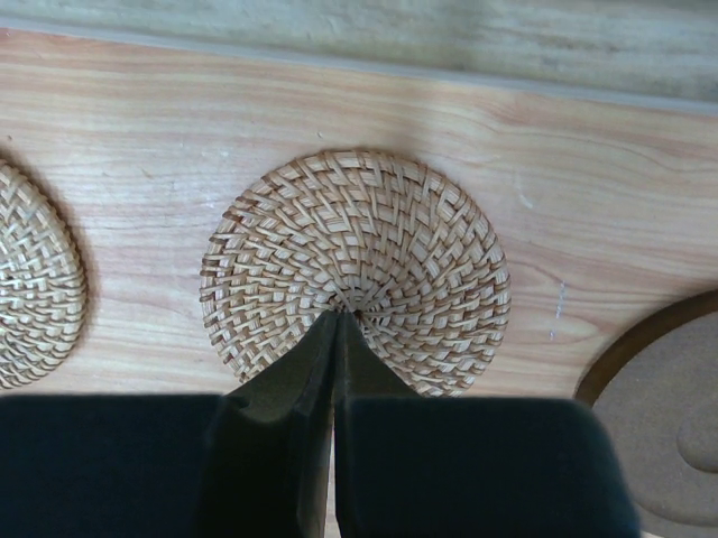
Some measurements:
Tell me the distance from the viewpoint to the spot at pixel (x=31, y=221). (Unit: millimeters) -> 144 millimetres from the camera.
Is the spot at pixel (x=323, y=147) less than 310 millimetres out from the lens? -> yep
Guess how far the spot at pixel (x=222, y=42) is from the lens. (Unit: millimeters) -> About 82 millimetres.
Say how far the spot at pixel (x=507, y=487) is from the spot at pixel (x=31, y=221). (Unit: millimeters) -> roughly 167 millimetres
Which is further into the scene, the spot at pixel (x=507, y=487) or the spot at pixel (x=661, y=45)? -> The more distant is the spot at pixel (x=661, y=45).
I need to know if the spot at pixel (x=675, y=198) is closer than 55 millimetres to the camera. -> nope
